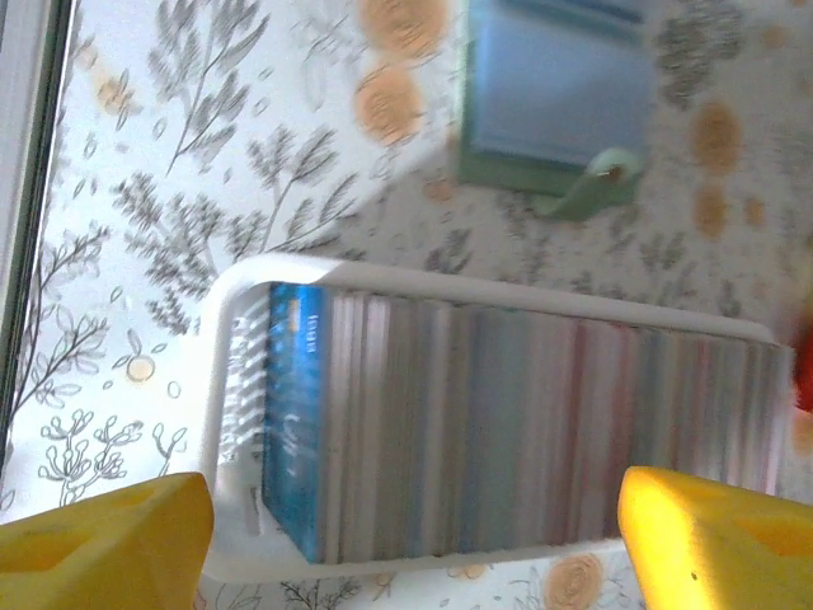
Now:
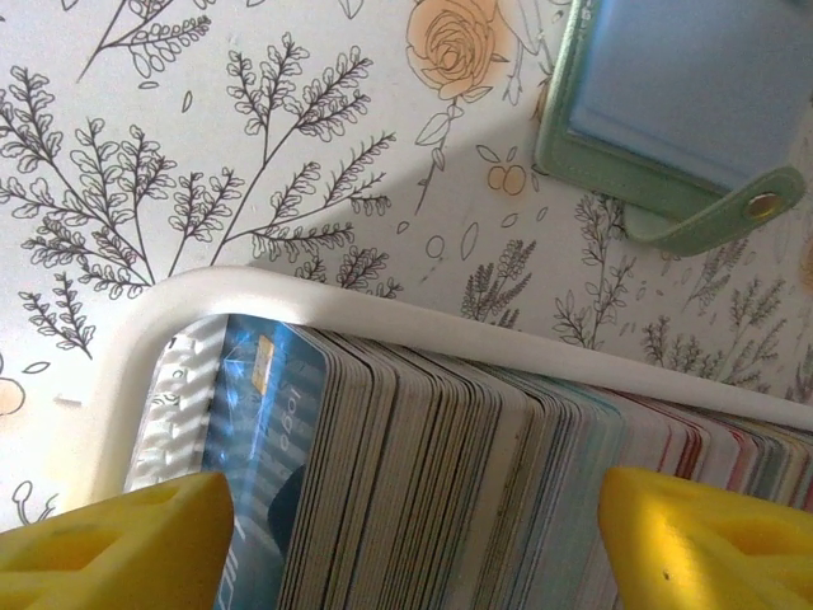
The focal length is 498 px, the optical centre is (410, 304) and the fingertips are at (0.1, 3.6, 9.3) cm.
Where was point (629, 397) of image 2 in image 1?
[538, 312]
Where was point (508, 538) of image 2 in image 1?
[457, 396]
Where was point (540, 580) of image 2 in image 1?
[487, 424]
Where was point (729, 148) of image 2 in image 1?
[597, 142]
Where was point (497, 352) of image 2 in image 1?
[436, 289]
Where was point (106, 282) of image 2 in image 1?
[193, 290]
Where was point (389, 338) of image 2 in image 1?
[365, 287]
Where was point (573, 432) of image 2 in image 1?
[488, 326]
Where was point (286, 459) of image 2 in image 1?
[313, 371]
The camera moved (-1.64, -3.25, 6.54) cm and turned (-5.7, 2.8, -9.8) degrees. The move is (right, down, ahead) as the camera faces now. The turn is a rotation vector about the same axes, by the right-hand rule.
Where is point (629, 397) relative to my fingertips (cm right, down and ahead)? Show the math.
In image 1: (538, 312)
Lens distortion: small
Corrected for the turn = (538, 312) rotated by (5.7, -2.8, 9.8) degrees = (514, 282)
Parallax in x = 514 - 629 = -115 px
Pixels from centre = 514 - 410 = 104 px
Depth = (focal length * move right - pixels from centre * move ahead) / parallax = (498 * (-1.64) - 104 * 6.54) / (-115) = (-816.72 - 680.16) / (-115) = -1496.88 / (-115) = 13.0 cm
Right of the camera = (x - centre x) * depth / focal length = (629 - 410) * 13.0 / 498 = 5.7 cm
Down from the camera = (y - centre y) * depth / focal length = (397 - 304) * 13.0 / 498 = 2.4 cm
From the fingertips = (right, down, depth) - fingertips = (5.7, 2.4, 13.0) - (0.1, 3.6, 9.3) = (5.6, -1.2, 3.7) cm
Between the fingers? no
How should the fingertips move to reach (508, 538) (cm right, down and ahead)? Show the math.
In image 1: (457, 396)
Lens distortion: small
Corrected for the turn = (457, 396) rotated by (5.7, -2.8, 9.8) degrees = (420, 350)
Parallax in y = 350 - 538 = -188 px
Pixels from centre = 350 - 304 = 46 px
Depth = (focal length * move down - pixels from centre * move ahead) / parallax = (498 * (-3.25) - 46 * 6.54) / (-188) = (-1618.5 - 300.84) / (-188) = -1919.34 / (-188) = 10.2 cm
Right of the camera = (x - centre x) * depth / focal length = (508 - 410) * 10.2 / 498 = 2.0 cm
Down from the camera = (y - centre y) * depth / focal length = (538 - 304) * 10.2 / 498 = 4.8 cm
From the fingertips = (right, down, depth) - fingertips = (2.0, 4.8, 10.2) - (0.1, 3.6, 9.3) = (1.9, 1.2, 0.9) cm
Between the fingers? maybe
